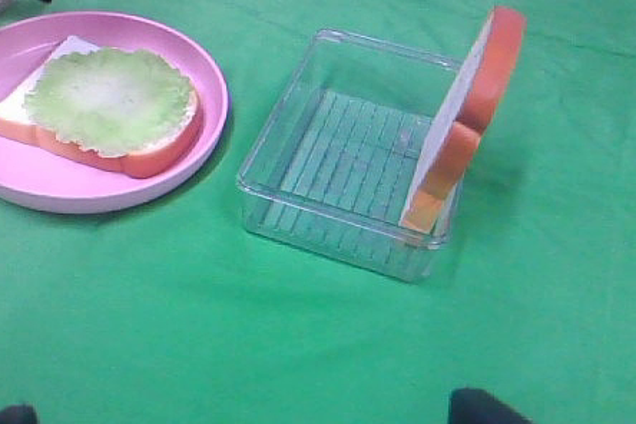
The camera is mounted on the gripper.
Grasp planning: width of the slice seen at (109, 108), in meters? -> Best guess: 0.134 meters.
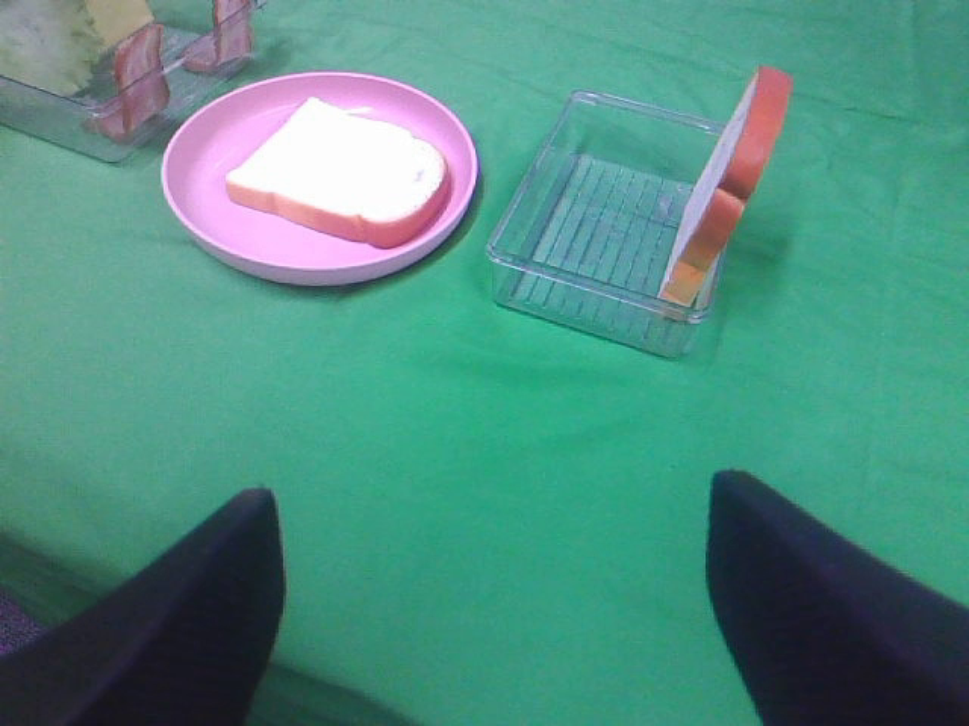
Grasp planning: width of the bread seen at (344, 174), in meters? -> Best guess: 0.131 meters.
